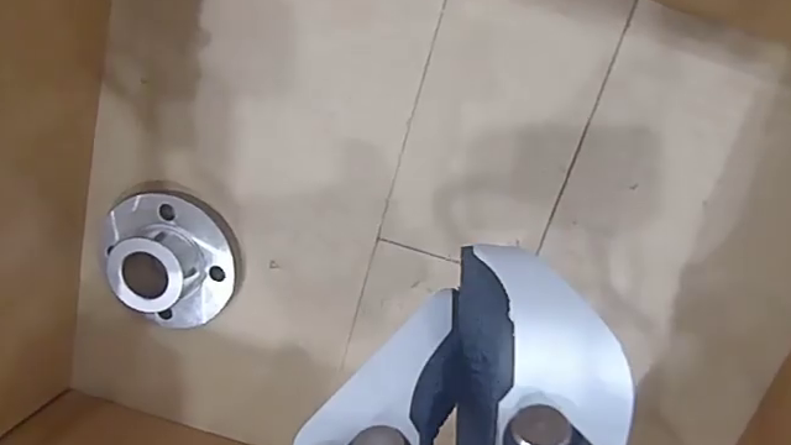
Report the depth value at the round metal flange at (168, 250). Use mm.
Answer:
224 millimeters
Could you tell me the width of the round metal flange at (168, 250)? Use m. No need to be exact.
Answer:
0.05 meters
